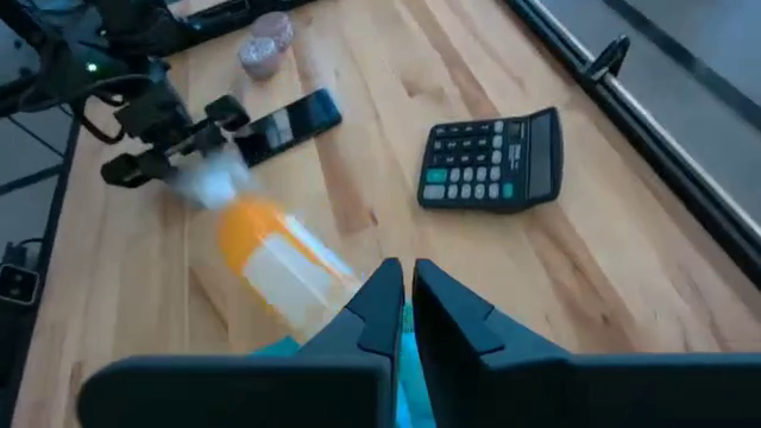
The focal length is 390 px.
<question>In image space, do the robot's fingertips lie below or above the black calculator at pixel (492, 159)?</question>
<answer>below</answer>
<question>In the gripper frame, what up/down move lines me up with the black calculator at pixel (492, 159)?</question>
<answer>down: 0.035m</answer>
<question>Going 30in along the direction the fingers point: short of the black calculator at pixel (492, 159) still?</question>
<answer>no</answer>
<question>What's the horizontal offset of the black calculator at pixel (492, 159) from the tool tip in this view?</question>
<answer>right: 0.110m</answer>
